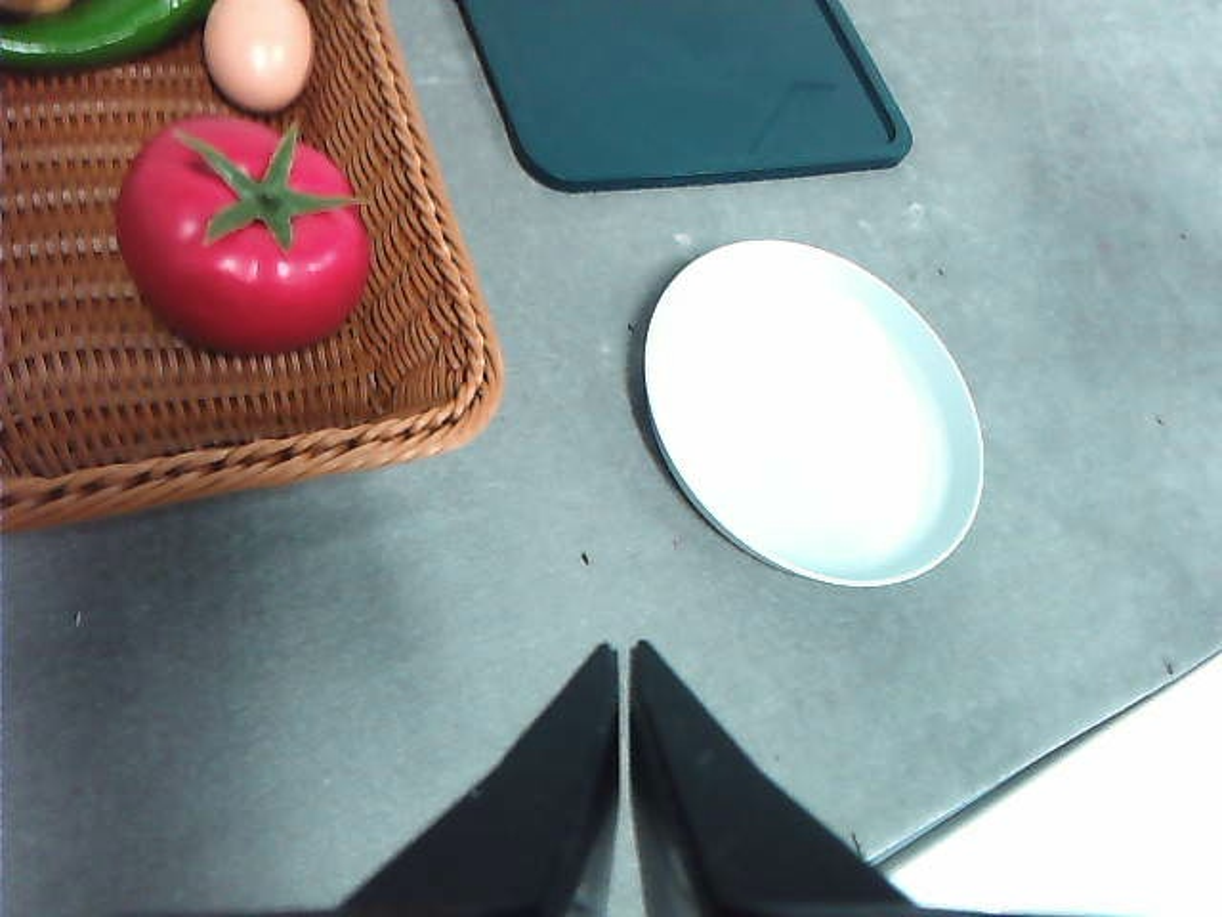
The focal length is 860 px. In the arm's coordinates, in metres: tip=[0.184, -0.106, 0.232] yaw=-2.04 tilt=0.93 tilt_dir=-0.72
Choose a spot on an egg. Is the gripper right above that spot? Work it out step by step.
Egg: at (258, 50)
Spot straight below the gripper: (430, 846)
Gap right in the picture: about -0.109 m
Gap up in the picture: about 0.287 m
Picture right, in the arm's axes = (cos(yaw), sin(yaw)) = (cos(-2.04), sin(-2.04)) = (-0.452, -0.892)
Picture up, in the arm's axes = (-sin(yaw), cos(yaw)) = (0.892, -0.452)
Move = gap right * picture right + gap up * picture up = -0.109 * (-0.452, -0.892) + 0.287 * (0.892, -0.452) = (0.305, -0.032) m
Target = tip + move = (0.184, -0.106) + (0.305, -0.032) = (0.489, -0.138) m
Length of the move = sqrt(0.305^2 + (-0.032)^2) = 0.307 m
Lined up (within 0.02 m)? 0.307 >= 0.02, so no
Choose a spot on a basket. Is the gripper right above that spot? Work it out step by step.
Basket: at (428, 363)
Spot straight below the gripper: (430, 846)
Gap right in the picture: about -0.025 m
Gap up in the picture: about 0.161 m
Picture right, in the arm's axes = (cos(yaw), sin(yaw)) = (cos(-2.04), sin(-2.04)) = (-0.452, -0.892)
Picture up, in the arm's axes = (-sin(yaw), cos(yaw)) = (0.892, -0.452)
Move = gap right * picture right + gap up * picture up = -0.025 * (-0.452, -0.892) + 0.161 * (0.892, -0.452) = (0.155, -0.050) m
Target = tip + move = (0.184, -0.106) + (0.155, -0.050) = (0.339, -0.156) m
Length of the move = sqrt(0.155^2 + (-0.050)^2) = 0.163 m
Lined up (within 0.02 m)? 0.163 >= 0.02, so no
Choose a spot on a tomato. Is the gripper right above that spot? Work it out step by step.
Tomato: at (241, 234)
Spot straight below the gripper: (430, 846)
Gap right in the picture: about -0.091 m
Gap up in the picture: about 0.171 m
Picture right, in the arm's axes = (cos(yaw), sin(yaw)) = (cos(-2.04), sin(-2.04)) = (-0.452, -0.892)
Picture up, in the arm's axes = (-sin(yaw), cos(yaw)) = (0.892, -0.452)
Move = gap right * picture right + gap up * picture up = -0.091 * (-0.452, -0.892) + 0.171 * (0.892, -0.452) = (0.194, 0.004) m
Target = tip + move = (0.184, -0.106) + (0.194, 0.004) = (0.378, -0.102) m
Length of the move = sqrt(0.194^2 + 0.004^2) = 0.194 m
Lined up (within 0.02 m)? 0.194 >= 0.02, so no
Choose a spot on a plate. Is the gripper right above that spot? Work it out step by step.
Plate: at (810, 407)
Spot straight below the gripper: (430, 846)
Gap right in the picture: about 0.166 m
Gap up in the picture: about 0.208 m
Picture right, in the arm's axes = (cos(yaw), sin(yaw)) = (cos(-2.04), sin(-2.04)) = (-0.452, -0.892)
Picture up, in the arm's axes = (-sin(yaw), cos(yaw)) = (0.892, -0.452)
Move = gap right * picture right + gap up * picture up = 0.166 * (-0.452, -0.892) + 0.208 * (0.892, -0.452) = (0.111, -0.242) m
Target = tip + move = (0.184, -0.106) + (0.111, -0.242) = (0.295, -0.348) m
Length of the move = sqrt(0.111^2 + (-0.242)^2) = 0.266 m
Lined up (within 0.02 m)? 0.266 >= 0.02, so no
